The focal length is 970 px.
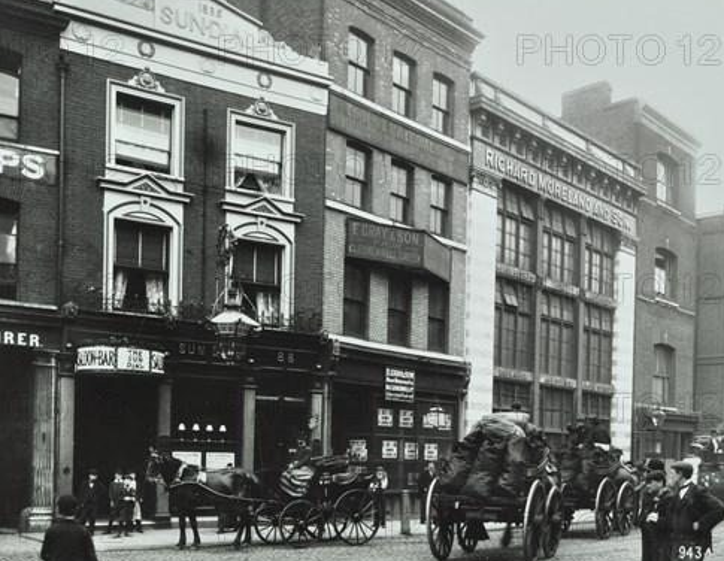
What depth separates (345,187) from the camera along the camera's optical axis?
82.2 ft

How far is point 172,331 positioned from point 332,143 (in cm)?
673

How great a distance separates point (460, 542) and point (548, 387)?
57.5 ft

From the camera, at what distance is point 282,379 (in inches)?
910

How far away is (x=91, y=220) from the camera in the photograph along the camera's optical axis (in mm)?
20115

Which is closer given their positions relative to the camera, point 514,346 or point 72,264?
point 72,264

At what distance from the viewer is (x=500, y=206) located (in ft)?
99.8

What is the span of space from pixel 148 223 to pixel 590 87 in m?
24.4

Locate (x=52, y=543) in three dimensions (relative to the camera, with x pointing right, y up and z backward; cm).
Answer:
(-267, -228, -846)

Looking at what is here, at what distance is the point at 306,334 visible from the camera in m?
23.0

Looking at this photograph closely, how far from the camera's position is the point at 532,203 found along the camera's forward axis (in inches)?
1260

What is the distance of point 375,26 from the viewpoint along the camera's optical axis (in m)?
26.1

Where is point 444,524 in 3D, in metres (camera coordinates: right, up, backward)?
(1.24, -3.68, -14.74)

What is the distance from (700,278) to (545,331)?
1127 centimetres

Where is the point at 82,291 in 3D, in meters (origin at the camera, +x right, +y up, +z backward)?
(-5.67, -0.23, -19.77)

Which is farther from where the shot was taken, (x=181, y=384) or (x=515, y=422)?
(x=181, y=384)

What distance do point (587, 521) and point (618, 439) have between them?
13.6m

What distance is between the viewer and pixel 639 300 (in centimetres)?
3769

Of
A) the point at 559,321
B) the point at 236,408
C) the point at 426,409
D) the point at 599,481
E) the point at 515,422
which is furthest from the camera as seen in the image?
the point at 559,321

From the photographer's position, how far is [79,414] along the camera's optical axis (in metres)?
20.3

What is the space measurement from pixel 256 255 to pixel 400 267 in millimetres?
4872

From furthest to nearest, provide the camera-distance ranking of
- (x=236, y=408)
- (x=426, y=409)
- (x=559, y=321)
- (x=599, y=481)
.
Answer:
1. (x=559, y=321)
2. (x=426, y=409)
3. (x=236, y=408)
4. (x=599, y=481)

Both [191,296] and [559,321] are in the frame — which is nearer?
[191,296]
